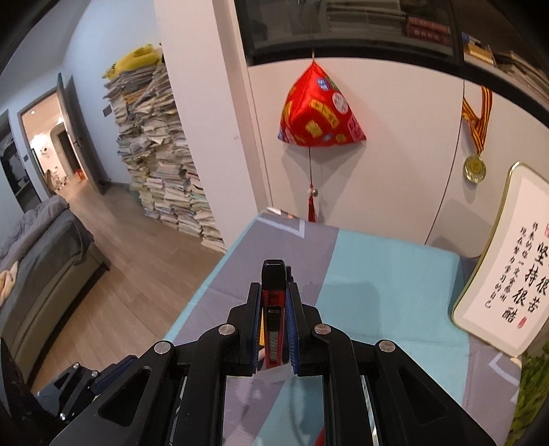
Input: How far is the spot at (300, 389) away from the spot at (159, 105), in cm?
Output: 93.4 centimeters
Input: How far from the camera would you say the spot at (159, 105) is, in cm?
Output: 62.5 centimeters
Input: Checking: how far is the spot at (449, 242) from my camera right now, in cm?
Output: 47.2 centimeters
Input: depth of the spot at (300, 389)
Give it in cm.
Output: 20.0 centimeters
